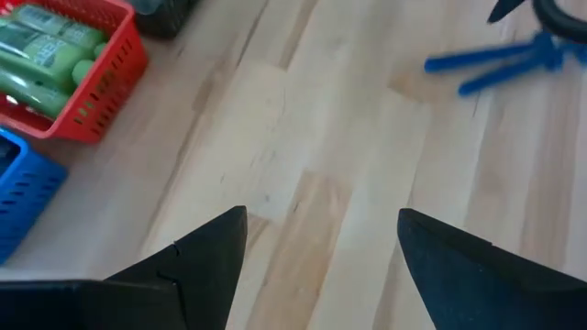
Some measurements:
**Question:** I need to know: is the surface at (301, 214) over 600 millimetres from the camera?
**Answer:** no

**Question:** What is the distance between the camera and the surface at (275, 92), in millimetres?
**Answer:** 282 millimetres

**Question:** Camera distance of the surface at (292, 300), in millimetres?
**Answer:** 238 millimetres

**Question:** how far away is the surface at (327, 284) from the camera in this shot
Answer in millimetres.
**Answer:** 243 millimetres

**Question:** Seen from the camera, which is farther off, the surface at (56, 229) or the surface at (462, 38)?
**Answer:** the surface at (462, 38)

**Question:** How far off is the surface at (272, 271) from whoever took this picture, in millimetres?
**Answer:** 242 millimetres

